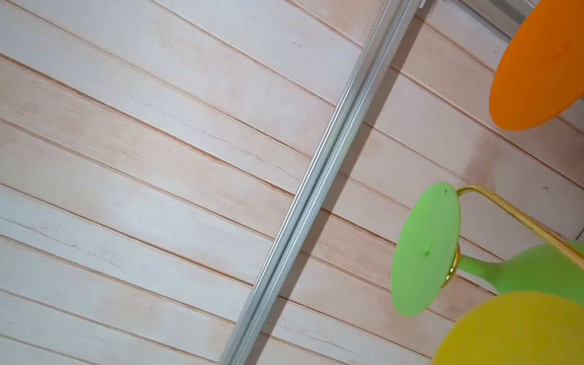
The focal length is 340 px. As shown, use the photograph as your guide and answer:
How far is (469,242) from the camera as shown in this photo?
0.452 meters

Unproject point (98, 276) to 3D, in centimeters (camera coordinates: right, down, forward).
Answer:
(-25.5, 12.1, 49.5)

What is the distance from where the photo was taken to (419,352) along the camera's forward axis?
0.501 metres

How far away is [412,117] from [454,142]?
65 millimetres

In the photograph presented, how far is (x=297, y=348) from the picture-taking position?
513 mm

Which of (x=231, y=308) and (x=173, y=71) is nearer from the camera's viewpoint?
(x=173, y=71)

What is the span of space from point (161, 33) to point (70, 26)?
0.090 metres

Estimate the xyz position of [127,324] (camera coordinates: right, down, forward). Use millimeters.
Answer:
(-230, 192, 514)

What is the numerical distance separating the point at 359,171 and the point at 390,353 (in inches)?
11.29

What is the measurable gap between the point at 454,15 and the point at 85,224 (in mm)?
509

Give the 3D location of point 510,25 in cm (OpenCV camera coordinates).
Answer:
(23.7, -16.0, 34.9)

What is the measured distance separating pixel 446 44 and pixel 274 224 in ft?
0.980

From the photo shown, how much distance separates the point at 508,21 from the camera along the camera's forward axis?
0.348 m

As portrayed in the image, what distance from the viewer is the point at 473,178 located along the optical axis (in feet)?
1.409

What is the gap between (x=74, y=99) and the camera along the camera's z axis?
0.433 m

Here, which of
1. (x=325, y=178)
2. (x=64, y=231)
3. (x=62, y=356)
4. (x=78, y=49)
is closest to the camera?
(x=325, y=178)

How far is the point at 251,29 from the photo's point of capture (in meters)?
0.398

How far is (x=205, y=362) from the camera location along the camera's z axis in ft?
1.724

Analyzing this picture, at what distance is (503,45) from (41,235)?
0.615 meters

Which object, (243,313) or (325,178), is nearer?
(325,178)

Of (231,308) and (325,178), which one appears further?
(231,308)

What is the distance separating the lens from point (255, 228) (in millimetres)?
466

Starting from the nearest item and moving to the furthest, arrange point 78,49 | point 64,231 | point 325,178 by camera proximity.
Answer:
1. point 325,178
2. point 78,49
3. point 64,231
